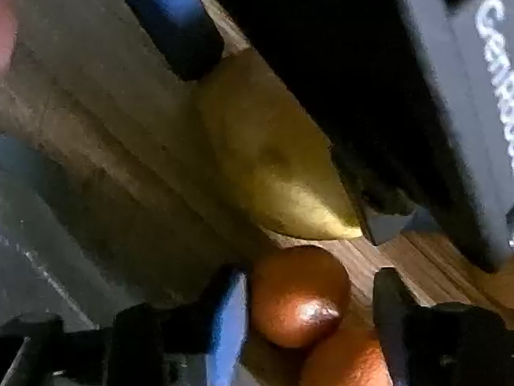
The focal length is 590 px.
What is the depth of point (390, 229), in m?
0.137
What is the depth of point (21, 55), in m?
0.184
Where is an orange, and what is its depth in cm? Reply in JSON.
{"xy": [299, 292], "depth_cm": 15.5}
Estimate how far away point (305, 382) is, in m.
0.152
